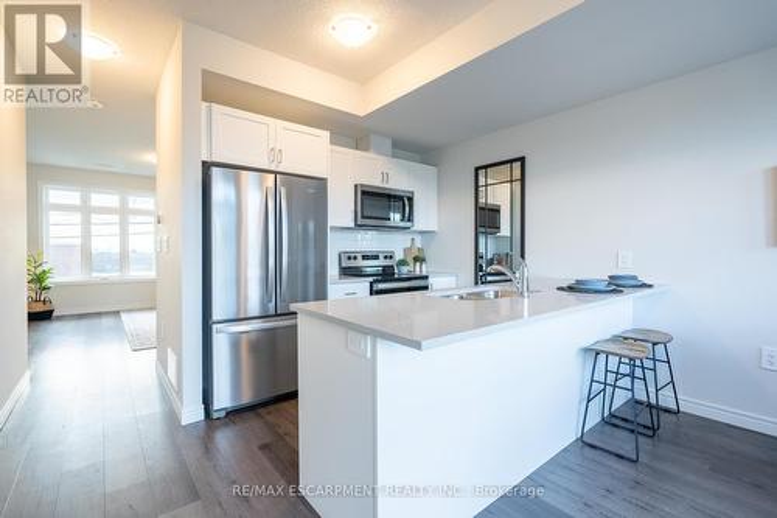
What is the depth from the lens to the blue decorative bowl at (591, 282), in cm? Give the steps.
Opposite edges: (573, 282), (608, 283)
Actual size across the line of sight: about 23.4 cm
Size in the image = sqrt((608 - 573)^2 + (283 - 282)^2) = 35 px
Focal length: about 360 px
Distance = focal length * actual size / size in the image = 360 * 23.4 / 35 = 240.7 cm
